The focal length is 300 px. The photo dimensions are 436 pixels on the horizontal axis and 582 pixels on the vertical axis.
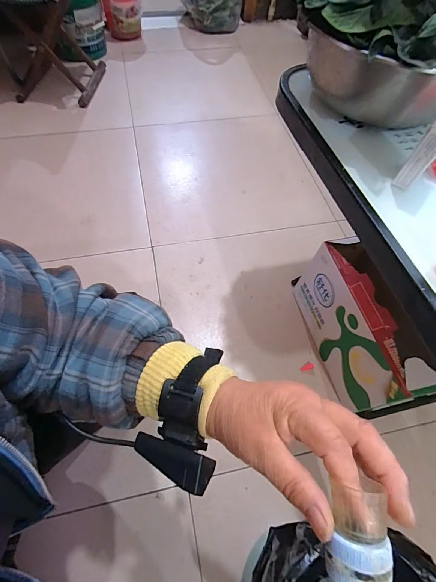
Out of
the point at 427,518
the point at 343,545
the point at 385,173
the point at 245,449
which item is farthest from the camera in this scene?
the point at 427,518

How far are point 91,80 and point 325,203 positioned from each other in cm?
124.7

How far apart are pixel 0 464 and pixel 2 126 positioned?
1419mm

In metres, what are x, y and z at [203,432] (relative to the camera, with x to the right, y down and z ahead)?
(-0.013, 0.116, 0.249)

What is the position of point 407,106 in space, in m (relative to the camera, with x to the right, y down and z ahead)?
(0.243, -0.239, 0.397)

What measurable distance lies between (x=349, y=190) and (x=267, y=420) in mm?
296

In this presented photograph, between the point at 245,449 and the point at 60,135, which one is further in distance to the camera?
the point at 60,135

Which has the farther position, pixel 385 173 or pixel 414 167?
pixel 385 173

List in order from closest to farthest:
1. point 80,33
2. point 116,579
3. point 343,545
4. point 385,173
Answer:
point 343,545 → point 385,173 → point 116,579 → point 80,33

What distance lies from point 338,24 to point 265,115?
104.9 centimetres

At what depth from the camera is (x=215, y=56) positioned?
5.146 feet

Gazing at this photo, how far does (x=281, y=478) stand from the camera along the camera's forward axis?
19.7 centimetres

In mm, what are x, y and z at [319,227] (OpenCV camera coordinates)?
(323, -204, 977)

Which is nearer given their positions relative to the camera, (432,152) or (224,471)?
(432,152)

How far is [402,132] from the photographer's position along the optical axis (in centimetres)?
43.4

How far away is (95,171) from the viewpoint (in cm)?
103.7

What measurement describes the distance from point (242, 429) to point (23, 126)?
4.833 ft

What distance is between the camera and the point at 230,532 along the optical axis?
1.904 feet

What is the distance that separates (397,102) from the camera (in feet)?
1.301

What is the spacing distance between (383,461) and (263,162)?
3.633ft

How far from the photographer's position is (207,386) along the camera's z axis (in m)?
0.249

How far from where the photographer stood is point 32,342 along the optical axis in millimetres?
239

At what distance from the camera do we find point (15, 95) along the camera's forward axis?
1.200 metres
